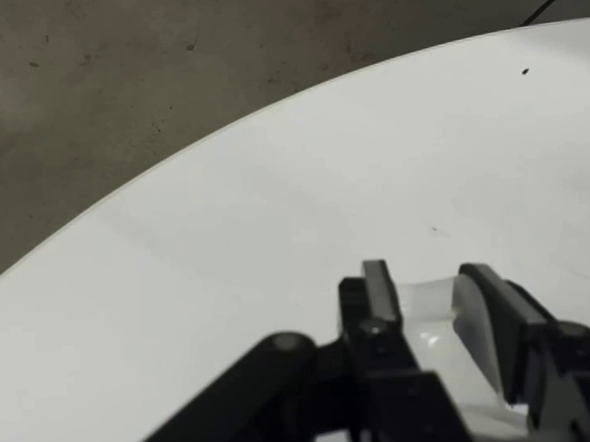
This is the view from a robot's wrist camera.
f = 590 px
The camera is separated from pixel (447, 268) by 24.8 cm.
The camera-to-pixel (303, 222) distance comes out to 26.3 cm.
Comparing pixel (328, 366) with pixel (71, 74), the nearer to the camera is pixel (328, 366).
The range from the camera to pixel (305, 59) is 119.3 cm.
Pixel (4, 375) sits 24.5 cm from the camera.
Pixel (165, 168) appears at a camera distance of 28.0 cm.
